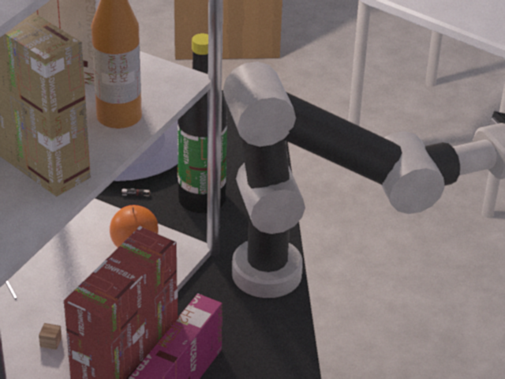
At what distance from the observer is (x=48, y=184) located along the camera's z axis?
1.620 metres

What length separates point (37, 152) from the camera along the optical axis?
1604 mm

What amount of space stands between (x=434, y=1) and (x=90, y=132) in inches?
54.96

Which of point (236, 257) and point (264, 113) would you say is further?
point (236, 257)

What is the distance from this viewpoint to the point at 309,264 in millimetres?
2938

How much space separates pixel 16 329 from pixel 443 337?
1162mm

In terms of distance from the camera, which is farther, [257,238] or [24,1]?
[257,238]

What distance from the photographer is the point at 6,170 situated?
5.445 ft

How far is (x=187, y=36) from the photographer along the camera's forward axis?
350.9 cm

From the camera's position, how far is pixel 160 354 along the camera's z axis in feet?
5.702

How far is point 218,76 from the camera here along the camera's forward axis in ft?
5.975

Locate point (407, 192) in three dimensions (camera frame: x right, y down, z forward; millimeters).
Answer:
(211, 4, 1806)

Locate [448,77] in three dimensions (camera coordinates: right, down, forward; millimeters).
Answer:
(520, -296, 3524)

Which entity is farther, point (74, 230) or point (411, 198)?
point (74, 230)

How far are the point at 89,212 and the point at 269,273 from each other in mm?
323

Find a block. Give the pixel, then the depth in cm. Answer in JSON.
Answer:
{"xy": [50, 336], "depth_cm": 183.4}

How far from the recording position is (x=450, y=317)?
2.818 metres

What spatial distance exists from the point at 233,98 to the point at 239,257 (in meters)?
0.301
